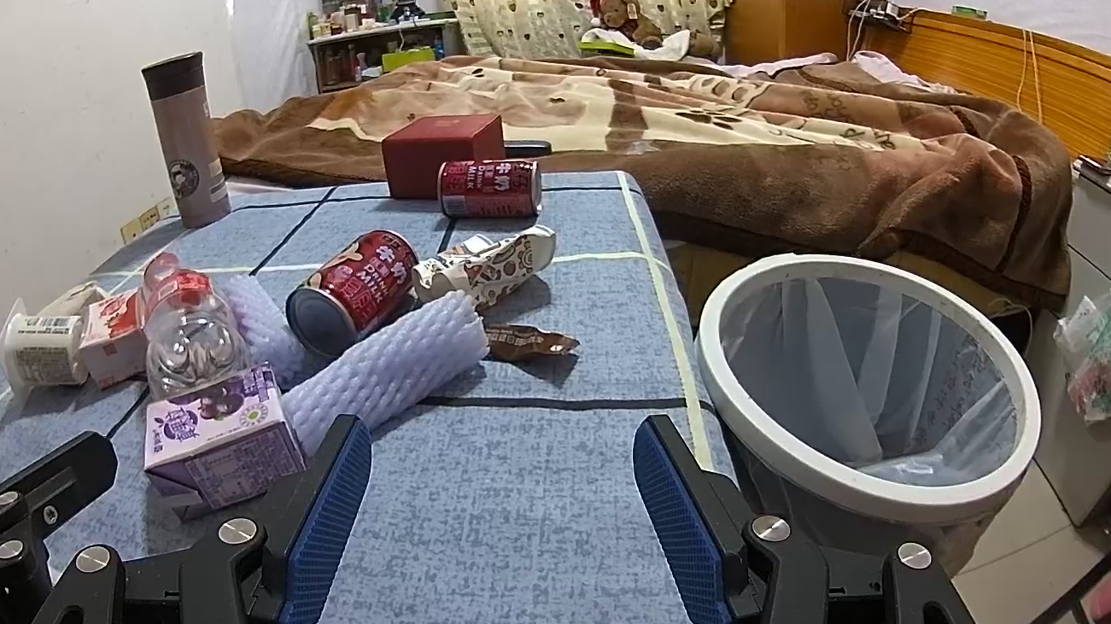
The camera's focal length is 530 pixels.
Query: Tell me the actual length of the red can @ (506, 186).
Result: At full length, the red can @ (506, 186) measures close to 8.7 centimetres.
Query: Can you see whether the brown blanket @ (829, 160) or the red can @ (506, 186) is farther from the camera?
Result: When the brown blanket and the red can @ (506, 186) are compared by camera distance, the farther is the brown blanket.
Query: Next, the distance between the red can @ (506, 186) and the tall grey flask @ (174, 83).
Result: The distance from the red can @ (506, 186) to the tall grey flask @ (174, 83) is 37.8 centimetres.
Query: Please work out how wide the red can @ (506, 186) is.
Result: The true width of the red can @ (506, 186) is 4.8 centimetres.
